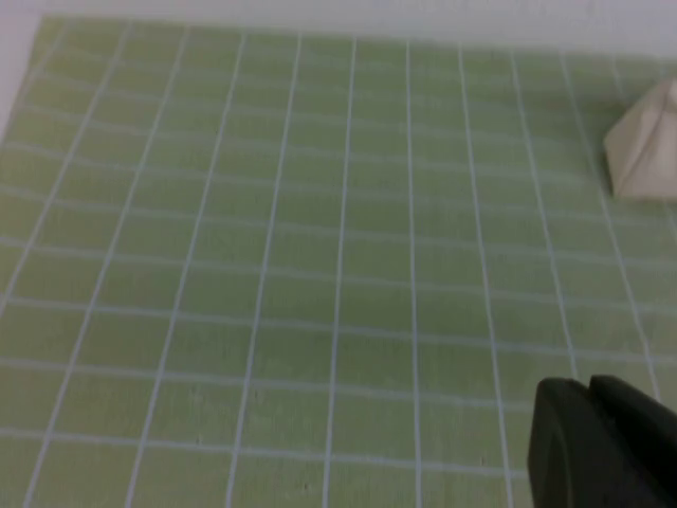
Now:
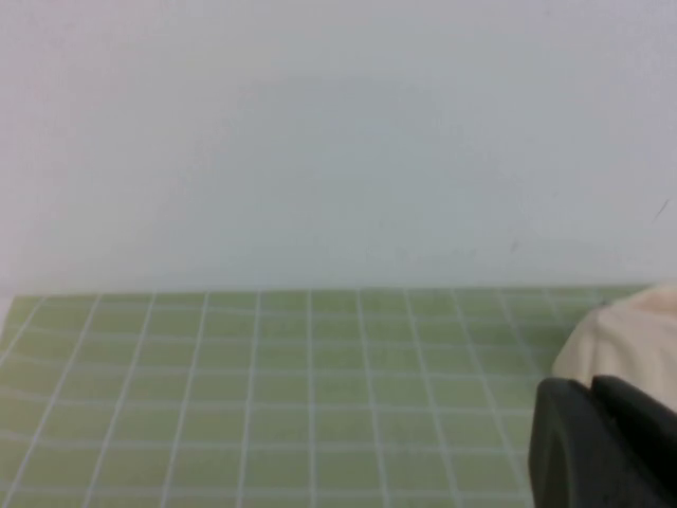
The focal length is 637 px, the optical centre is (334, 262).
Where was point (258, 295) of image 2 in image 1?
[299, 40]
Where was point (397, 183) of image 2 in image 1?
out of view
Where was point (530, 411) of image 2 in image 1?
[573, 182]
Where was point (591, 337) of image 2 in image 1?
[656, 109]
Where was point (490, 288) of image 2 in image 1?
[552, 51]
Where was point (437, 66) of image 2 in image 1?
out of view
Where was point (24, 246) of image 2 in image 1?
out of view
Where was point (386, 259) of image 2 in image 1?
[443, 8]
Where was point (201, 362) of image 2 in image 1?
[238, 106]
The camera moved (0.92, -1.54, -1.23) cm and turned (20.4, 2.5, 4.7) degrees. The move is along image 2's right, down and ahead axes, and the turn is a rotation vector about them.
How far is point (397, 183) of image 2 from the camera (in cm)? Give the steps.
Match in image 1: out of view, so can't triangulate
Depth: about 59.2 cm
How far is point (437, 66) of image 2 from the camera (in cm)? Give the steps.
Match in image 1: out of view, so can't triangulate
Depth: about 53.7 cm
